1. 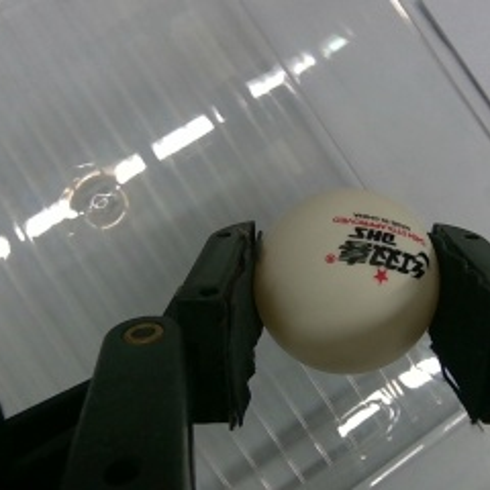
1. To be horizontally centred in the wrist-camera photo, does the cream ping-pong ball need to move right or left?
left
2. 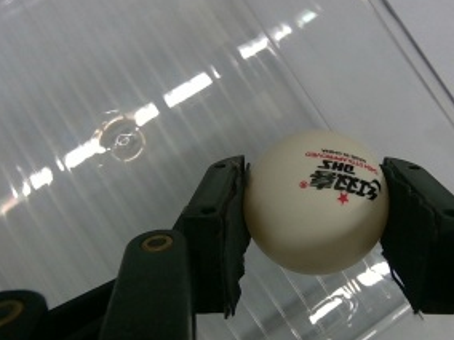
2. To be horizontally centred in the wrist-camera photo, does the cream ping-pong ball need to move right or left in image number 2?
left
